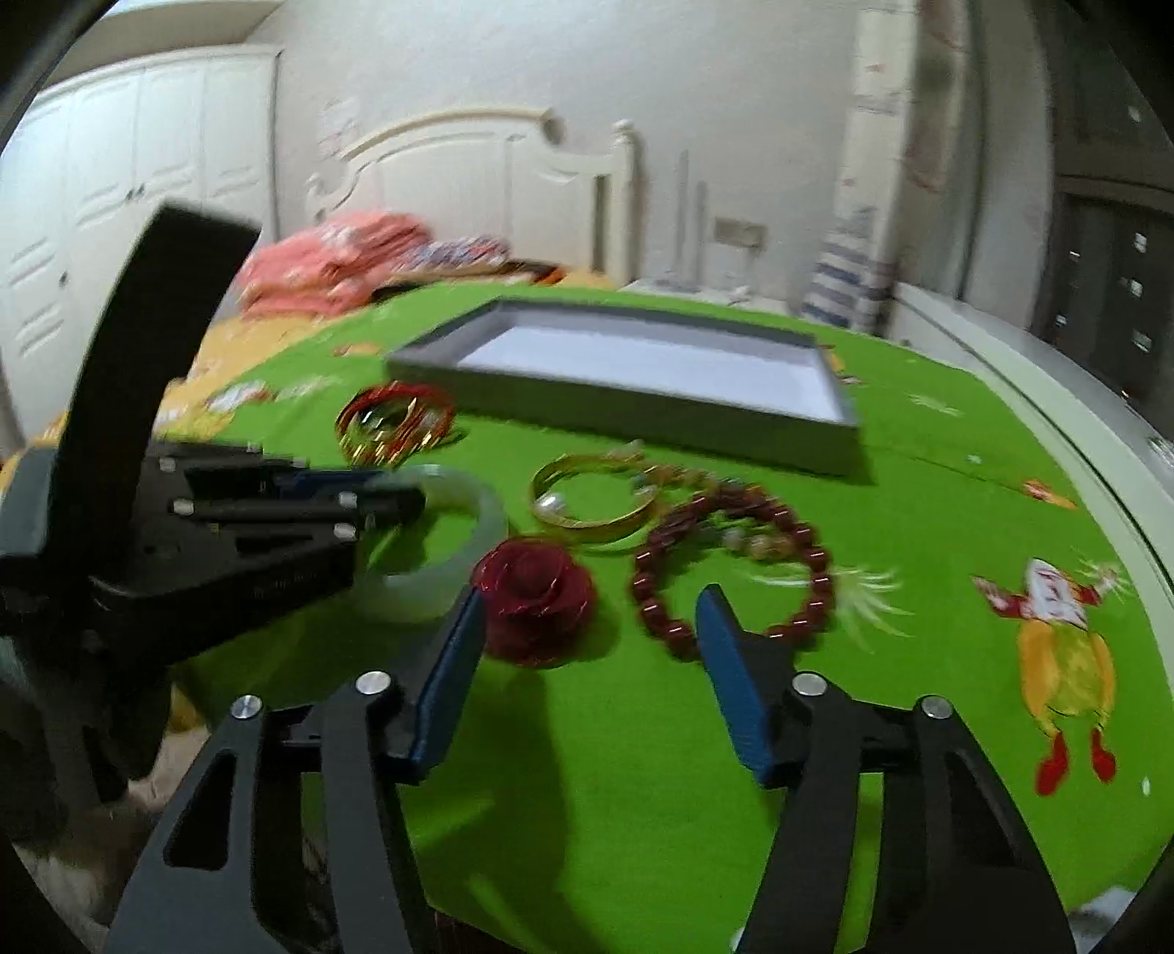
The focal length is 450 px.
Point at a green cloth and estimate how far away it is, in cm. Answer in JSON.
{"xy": [593, 813], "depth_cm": 9.9}
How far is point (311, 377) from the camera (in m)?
0.34
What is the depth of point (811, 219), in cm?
113.3
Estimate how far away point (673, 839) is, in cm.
9.2
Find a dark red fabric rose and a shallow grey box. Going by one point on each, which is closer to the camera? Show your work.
Dark red fabric rose: at (540, 597), depth: about 13.9 cm
Shallow grey box: at (527, 392), depth: about 25.1 cm
Compare the depths: 13.9 < 25.1
Closer to the camera: dark red fabric rose
